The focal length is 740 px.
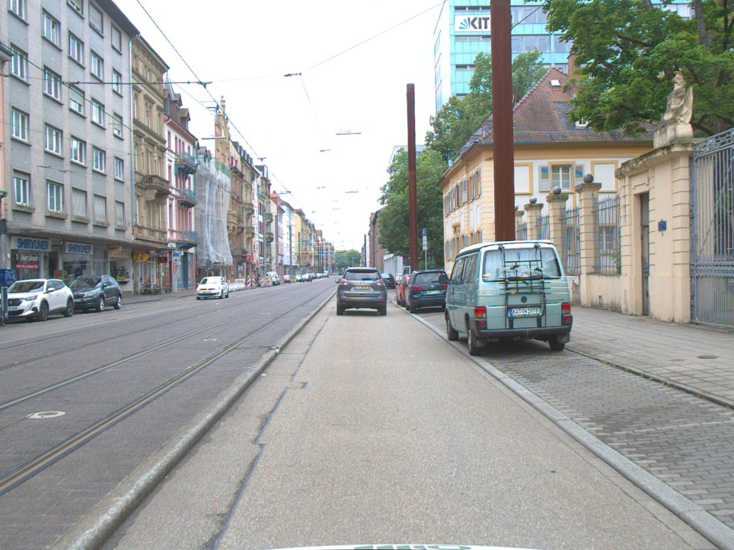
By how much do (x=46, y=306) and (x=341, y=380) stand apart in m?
20.5

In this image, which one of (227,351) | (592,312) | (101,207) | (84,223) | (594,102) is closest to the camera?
(227,351)

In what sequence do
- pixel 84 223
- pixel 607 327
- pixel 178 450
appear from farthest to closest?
1. pixel 84 223
2. pixel 607 327
3. pixel 178 450

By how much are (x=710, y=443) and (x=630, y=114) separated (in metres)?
16.3

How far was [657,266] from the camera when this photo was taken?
59.3 ft

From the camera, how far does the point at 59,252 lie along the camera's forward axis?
41.8 meters

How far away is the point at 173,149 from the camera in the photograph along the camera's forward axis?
67.8 m

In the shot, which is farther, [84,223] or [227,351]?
[84,223]

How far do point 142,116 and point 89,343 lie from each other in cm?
4576

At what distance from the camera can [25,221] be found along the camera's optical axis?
36.8 metres

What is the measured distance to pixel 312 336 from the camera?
18.0m

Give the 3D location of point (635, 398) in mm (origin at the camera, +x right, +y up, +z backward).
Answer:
(3173, -1388, -8728)

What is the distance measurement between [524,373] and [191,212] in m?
67.8

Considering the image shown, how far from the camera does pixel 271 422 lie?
778 cm

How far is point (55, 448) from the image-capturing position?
6.11 metres

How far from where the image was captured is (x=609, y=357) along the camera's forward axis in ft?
39.9

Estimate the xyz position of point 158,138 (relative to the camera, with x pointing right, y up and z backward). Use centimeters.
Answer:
(-1737, 1087, -6176)

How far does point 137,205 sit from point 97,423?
172 ft

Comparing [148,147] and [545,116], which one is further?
[148,147]

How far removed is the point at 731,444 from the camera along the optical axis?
21.0 ft

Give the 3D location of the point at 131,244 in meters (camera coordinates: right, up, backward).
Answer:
(-15.59, 1.92, -49.19)

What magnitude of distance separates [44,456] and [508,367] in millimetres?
7929

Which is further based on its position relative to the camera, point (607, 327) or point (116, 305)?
point (116, 305)
